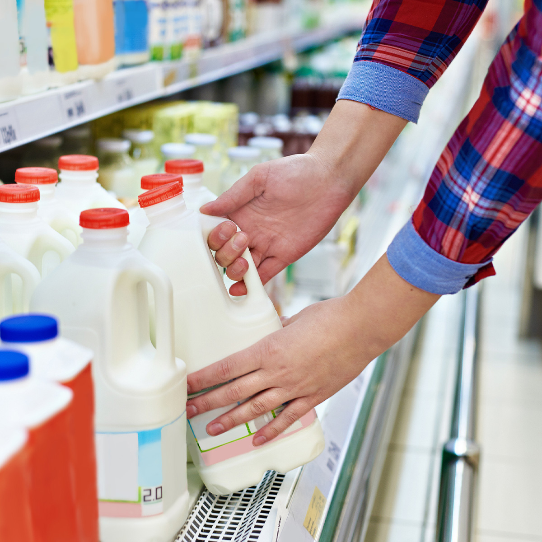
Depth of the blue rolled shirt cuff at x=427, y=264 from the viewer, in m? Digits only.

0.943

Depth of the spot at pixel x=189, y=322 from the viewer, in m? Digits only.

0.972

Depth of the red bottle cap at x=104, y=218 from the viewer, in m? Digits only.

0.864

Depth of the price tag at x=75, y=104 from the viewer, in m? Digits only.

1.173

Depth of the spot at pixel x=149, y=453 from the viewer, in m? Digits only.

0.883

